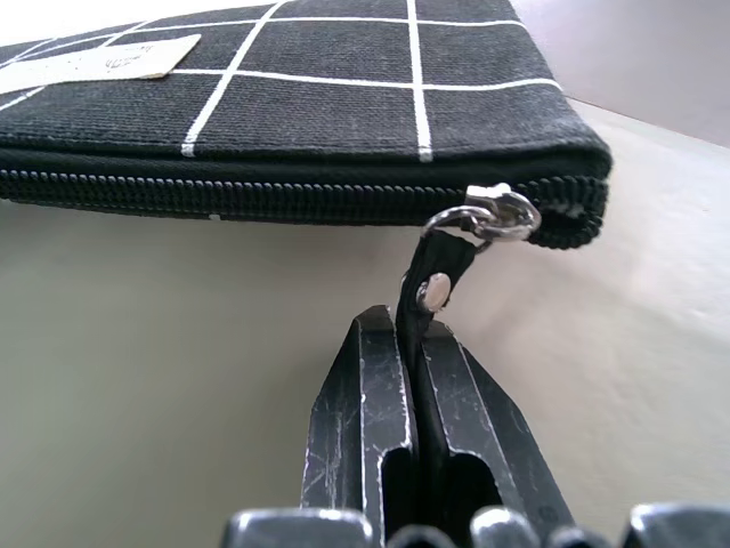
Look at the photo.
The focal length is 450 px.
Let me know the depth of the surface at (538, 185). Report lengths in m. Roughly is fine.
about 0.07 m

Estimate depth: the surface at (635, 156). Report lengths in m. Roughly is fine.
about 0.14 m

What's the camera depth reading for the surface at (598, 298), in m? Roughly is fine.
about 0.11 m

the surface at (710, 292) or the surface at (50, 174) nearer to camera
the surface at (50, 174)

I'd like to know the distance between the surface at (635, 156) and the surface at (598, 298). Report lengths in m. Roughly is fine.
about 0.06 m

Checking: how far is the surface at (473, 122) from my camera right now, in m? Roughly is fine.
about 0.09 m

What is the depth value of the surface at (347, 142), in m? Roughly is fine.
about 0.08 m

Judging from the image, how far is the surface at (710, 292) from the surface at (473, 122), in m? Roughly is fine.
about 0.08 m

